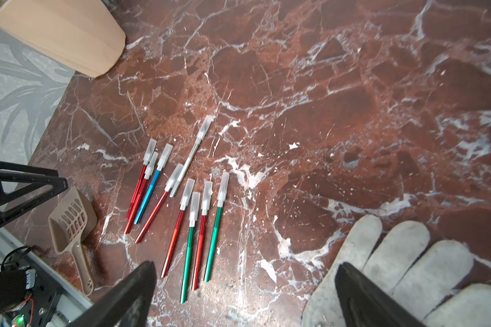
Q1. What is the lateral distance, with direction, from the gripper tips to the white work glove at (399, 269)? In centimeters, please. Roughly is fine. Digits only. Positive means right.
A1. 16

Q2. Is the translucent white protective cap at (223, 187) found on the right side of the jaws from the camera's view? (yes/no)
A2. No

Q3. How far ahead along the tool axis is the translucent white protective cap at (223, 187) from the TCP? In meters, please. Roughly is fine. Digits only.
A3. 0.17

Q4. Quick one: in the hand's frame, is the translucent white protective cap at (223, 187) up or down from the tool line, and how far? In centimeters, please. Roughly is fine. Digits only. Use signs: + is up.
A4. -6

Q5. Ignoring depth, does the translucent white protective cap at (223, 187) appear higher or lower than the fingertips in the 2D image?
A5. Higher

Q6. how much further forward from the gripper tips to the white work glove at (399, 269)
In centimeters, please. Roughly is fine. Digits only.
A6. 6

